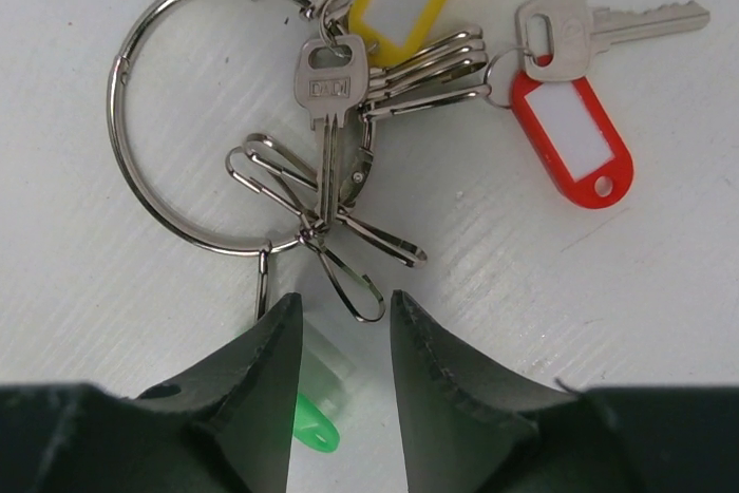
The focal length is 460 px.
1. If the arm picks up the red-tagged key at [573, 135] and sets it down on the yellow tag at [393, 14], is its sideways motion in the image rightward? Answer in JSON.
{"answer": "no"}
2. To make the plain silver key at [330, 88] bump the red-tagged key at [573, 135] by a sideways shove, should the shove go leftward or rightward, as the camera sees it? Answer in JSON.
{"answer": "rightward"}
